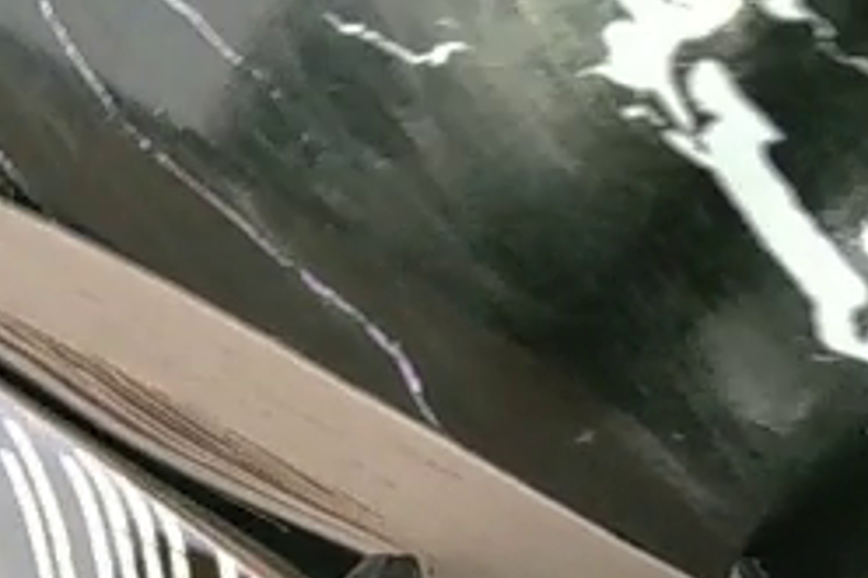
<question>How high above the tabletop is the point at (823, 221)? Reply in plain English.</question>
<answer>Its height is 0.0 centimetres.</answer>
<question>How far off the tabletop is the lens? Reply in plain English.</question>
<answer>It's 7.4 centimetres up.</answer>
